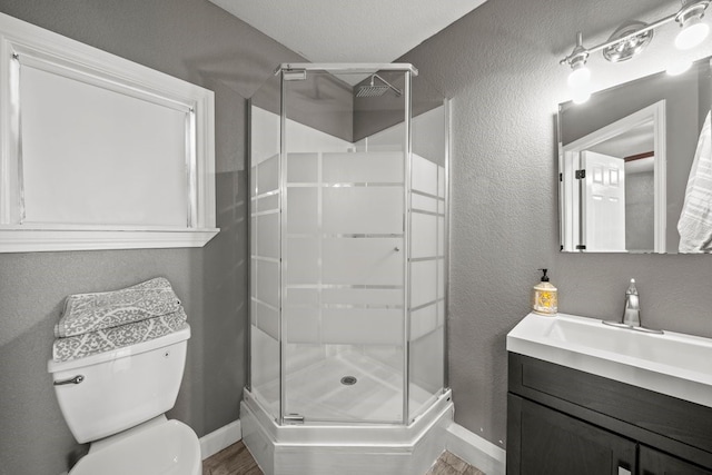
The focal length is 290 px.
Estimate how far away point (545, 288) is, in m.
1.322
